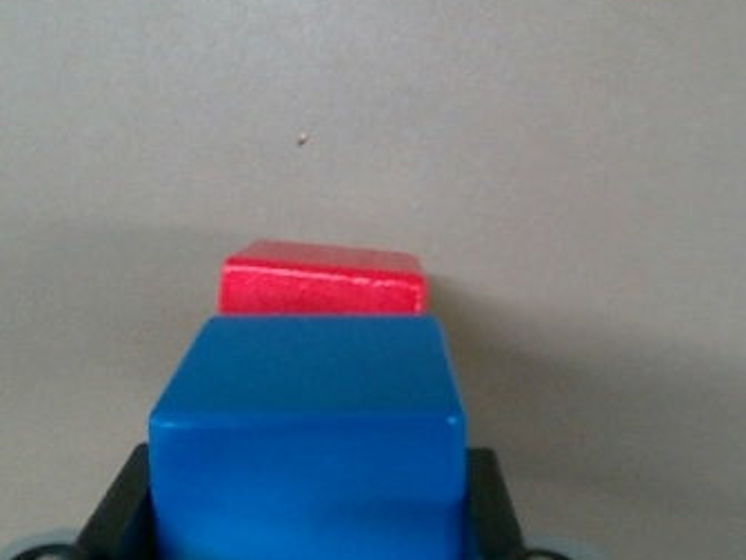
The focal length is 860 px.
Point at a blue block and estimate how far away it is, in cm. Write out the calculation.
Location: (307, 434)
Opposite edges: (154, 505), (462, 505)
Apparent span = 462 - 154 = 308 px
Physical span ≈ 4.7 cm
Distance from the camera = focal length * physical span / apparent span = 860 * 4.7 / 308 = 13.1 cm
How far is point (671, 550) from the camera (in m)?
0.303
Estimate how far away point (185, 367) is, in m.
0.147
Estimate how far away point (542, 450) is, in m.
0.303
